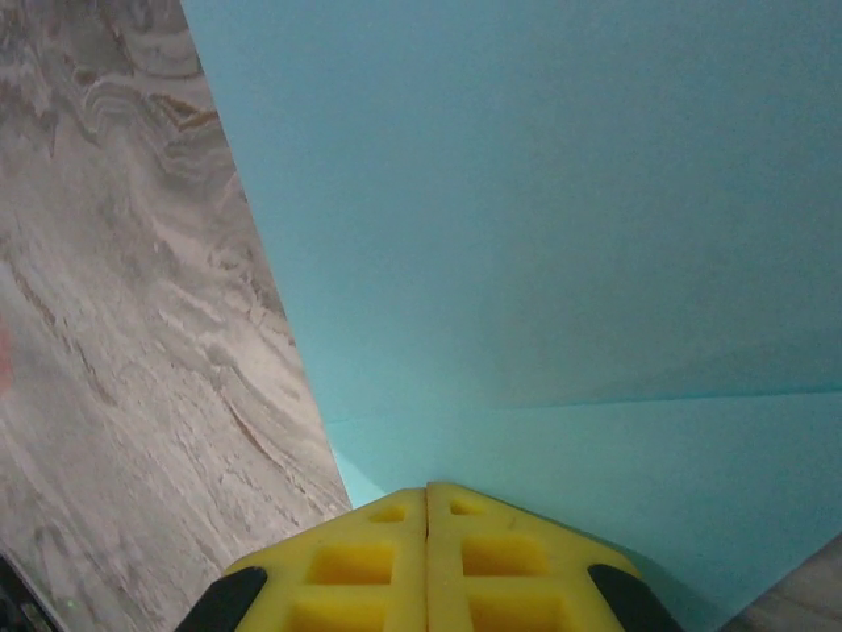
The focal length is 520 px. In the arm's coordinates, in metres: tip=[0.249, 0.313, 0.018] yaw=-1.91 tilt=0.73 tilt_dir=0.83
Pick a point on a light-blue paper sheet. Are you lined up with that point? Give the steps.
Light-blue paper sheet: at (547, 220)
Where the gripper would land if it went straight down: (432, 508)
Gap right in the image ≈ 0.023 m
Gap up in the image ≈ 0.052 m
Image right, in the arm's axes = (cos(yaw), sin(yaw)) = (cos(-1.91), sin(-1.91)) = (-0.333, -0.943)
Image up, in the arm's axes = (-sin(yaw), cos(yaw)) = (0.943, -0.333)
Move = gap right × image right + gap up × image up = 0.023 × (-0.333, -0.943) + 0.052 × (0.943, -0.333) = (0.041, -0.039) m
Goal = tip + move = (0.249, 0.313) + (0.041, -0.039) = (0.290, 0.274) m
Distance to move = √(0.041² + (-0.039)²) = 0.057 m
Lined up (within 0.02 m)? 0.057 ≥ 0.02, so no
